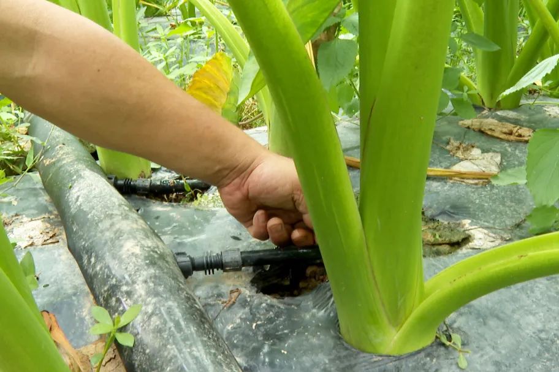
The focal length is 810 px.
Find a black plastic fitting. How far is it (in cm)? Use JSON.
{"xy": [244, 258], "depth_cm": 85.6}
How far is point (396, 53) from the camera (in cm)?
64.1
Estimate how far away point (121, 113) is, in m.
0.75
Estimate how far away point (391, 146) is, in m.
0.66
